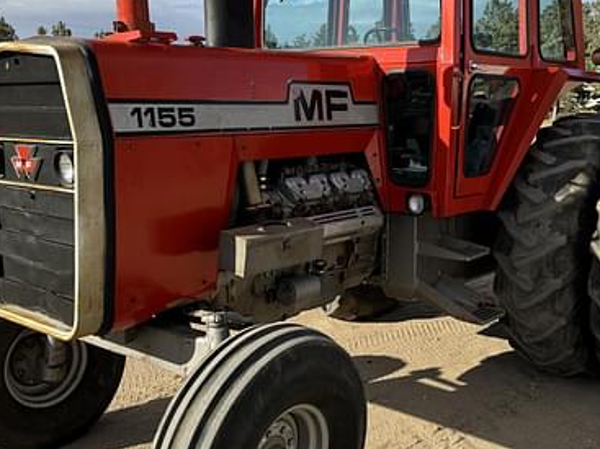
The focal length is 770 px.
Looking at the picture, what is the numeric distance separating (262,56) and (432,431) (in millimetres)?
1957

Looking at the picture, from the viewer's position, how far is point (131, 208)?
2.74 meters

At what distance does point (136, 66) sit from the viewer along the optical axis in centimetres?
268

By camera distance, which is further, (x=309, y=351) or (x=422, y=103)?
(x=422, y=103)

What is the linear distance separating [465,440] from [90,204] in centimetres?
210

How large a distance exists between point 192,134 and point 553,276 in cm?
198

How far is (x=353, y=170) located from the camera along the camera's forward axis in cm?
366

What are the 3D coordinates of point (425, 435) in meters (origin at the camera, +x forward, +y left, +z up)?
(3.68, -0.60, -1.01)

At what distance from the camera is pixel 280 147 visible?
10.6 ft

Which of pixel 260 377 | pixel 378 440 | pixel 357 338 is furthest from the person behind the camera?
pixel 357 338

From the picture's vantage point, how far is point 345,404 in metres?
2.82

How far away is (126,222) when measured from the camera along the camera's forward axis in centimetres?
274

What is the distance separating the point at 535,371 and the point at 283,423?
7.20 ft

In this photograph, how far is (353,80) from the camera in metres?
3.52

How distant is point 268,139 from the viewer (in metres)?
3.15

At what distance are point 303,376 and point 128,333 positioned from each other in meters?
0.83

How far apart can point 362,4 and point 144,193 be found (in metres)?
1.80

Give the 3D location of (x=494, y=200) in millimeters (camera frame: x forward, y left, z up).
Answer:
(3988, -1021, 129)

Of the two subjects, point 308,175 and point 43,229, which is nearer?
point 43,229

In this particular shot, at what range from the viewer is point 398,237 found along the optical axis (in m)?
3.90

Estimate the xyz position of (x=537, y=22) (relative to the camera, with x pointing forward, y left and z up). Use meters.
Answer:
(4.13, -1.30, 1.11)

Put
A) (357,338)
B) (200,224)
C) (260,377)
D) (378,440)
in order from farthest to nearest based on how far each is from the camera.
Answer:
(357,338) > (378,440) > (200,224) > (260,377)

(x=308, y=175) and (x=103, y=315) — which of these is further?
(x=308, y=175)
